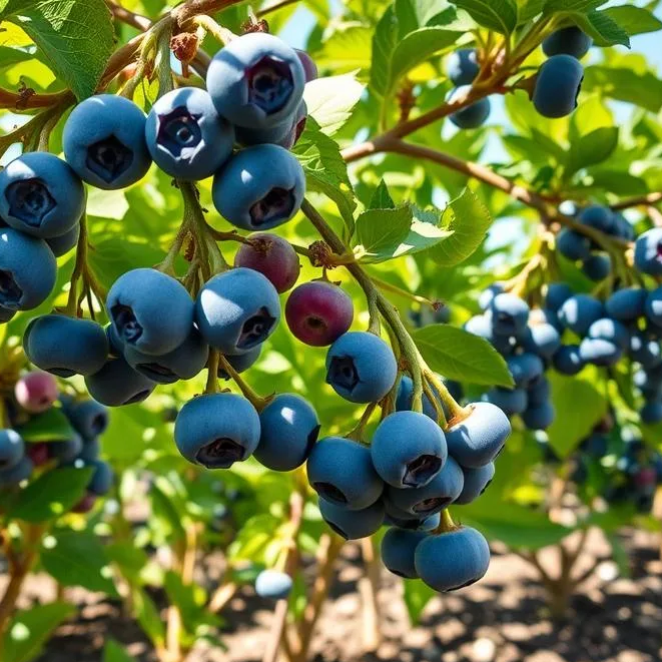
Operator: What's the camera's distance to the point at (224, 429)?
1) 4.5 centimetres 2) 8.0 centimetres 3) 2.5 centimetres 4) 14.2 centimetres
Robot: 4
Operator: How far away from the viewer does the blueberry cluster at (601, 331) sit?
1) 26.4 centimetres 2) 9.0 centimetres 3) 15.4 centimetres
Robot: 1
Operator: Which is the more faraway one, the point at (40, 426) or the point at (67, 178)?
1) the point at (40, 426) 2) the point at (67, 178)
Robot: 1
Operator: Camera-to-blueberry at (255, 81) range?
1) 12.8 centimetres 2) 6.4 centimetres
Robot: 1
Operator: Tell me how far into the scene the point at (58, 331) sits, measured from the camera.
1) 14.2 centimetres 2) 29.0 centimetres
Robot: 1
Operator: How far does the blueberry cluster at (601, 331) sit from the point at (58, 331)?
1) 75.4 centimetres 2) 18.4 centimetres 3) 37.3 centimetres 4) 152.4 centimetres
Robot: 2
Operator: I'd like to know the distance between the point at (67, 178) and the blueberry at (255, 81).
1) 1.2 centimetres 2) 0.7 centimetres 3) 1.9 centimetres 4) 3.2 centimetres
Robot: 4
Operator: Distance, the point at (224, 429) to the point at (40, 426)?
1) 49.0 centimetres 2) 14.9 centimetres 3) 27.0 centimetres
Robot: 2
